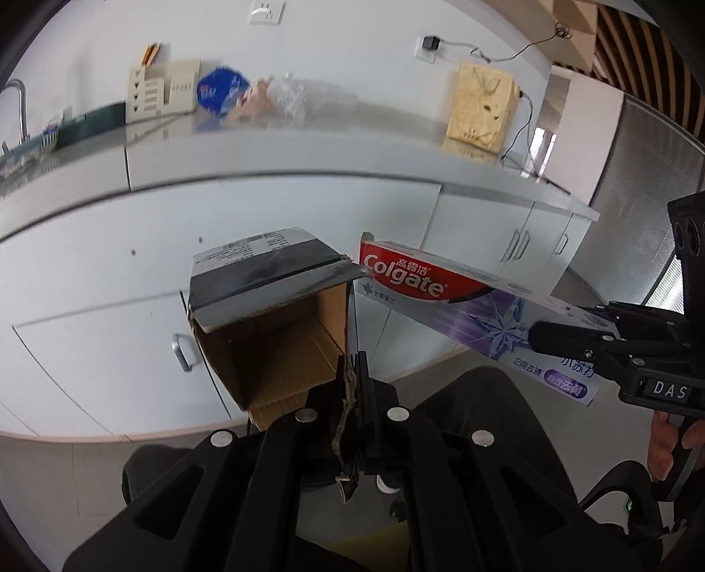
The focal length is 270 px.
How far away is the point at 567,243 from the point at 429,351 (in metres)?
0.826

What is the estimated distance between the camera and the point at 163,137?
197 mm

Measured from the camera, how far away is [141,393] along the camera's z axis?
0.440m

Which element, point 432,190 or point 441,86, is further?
point 441,86

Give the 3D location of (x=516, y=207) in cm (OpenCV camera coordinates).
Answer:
(41.2, -21.5, 56.9)

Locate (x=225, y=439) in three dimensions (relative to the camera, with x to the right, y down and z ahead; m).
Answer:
(-0.036, 0.042, 0.064)

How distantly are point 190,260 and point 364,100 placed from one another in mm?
832

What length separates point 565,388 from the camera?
0.118m

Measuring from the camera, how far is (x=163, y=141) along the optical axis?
0.195 meters

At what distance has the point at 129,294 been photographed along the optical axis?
0.294 meters

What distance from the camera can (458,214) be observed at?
487mm

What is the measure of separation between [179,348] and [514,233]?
32.57 inches

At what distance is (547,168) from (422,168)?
2866mm

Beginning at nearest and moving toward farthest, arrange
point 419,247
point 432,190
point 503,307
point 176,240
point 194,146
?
point 503,307
point 194,146
point 176,240
point 432,190
point 419,247

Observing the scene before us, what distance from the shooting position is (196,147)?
218mm

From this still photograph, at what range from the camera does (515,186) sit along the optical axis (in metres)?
0.480

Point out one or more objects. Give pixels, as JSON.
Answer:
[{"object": "open black cardboard box", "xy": [269, 307]}]

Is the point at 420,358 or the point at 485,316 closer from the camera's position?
the point at 485,316
